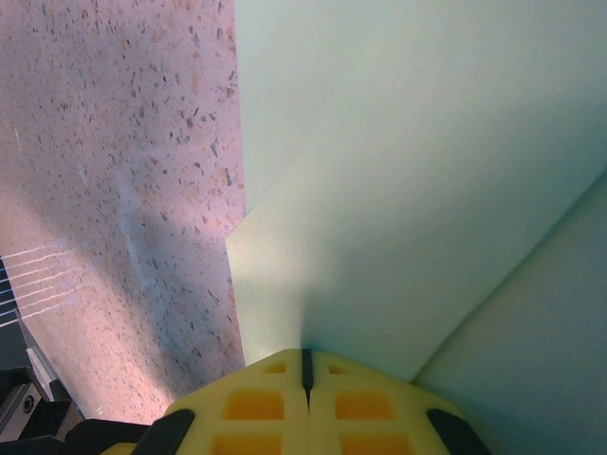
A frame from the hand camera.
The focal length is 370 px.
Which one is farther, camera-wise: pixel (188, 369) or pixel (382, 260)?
pixel (188, 369)
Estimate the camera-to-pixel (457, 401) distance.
6.9cm
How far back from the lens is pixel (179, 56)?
9.8cm
